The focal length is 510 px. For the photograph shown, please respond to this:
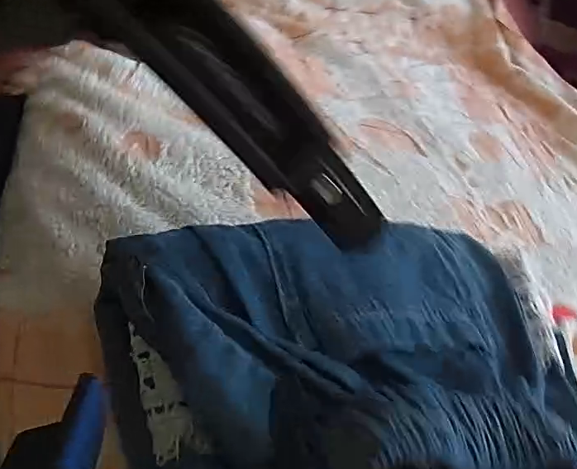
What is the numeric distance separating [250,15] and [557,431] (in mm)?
462

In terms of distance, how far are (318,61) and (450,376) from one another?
0.351m

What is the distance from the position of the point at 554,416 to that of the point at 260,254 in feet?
0.429

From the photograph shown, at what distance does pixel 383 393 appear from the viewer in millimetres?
155

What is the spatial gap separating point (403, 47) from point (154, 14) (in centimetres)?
55.1

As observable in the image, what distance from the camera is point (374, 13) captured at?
571mm

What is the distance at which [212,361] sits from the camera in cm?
14.6

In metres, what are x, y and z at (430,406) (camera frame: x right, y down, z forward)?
(0.047, 0.053, 0.152)

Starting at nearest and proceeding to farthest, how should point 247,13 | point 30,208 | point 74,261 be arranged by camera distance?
point 74,261, point 30,208, point 247,13

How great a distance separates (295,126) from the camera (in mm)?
97

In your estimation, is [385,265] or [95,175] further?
[95,175]

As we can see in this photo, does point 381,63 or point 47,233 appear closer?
point 47,233

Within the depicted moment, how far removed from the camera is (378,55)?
0.516 m

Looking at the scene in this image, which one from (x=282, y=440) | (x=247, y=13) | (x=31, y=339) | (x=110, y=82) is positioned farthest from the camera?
(x=247, y=13)

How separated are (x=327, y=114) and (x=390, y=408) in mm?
284

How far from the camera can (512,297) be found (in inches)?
9.25

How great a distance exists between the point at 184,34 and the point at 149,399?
0.124m

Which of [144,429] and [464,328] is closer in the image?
[144,429]

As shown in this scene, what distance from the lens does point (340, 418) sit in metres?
0.140

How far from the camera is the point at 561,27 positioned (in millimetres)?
644

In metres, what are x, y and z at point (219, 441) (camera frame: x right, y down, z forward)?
(-0.019, 0.061, 0.142)

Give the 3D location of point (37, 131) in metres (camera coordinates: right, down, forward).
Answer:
(-0.147, -0.064, 0.274)

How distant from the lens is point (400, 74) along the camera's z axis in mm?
503
